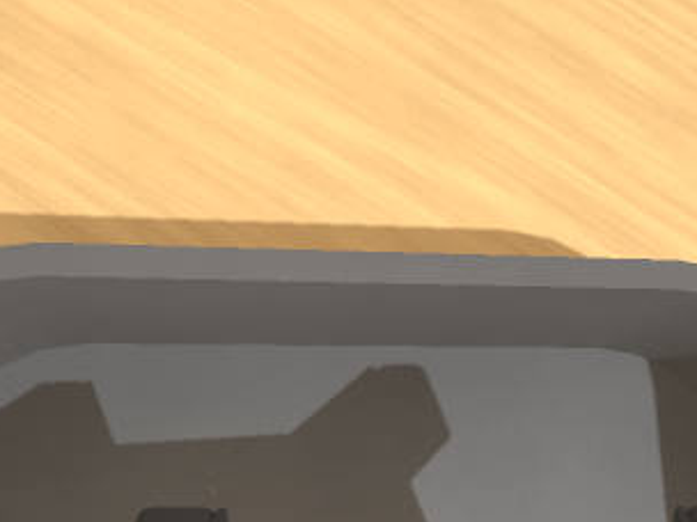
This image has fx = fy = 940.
<question>Is the gap between the camera and point (271,413) smaller than 200 mm?</question>
<answer>yes</answer>
<question>Looking at this photo, what's the depth of point (136,383)? I need it in millimetres. Answer in a sentence.</question>
<answer>The depth is 168 mm.</answer>
<question>Which is nearer in depth, point (523,113) or point (333,449)? Answer in a sentence.</question>
<answer>Point (333,449) sits closer.</answer>
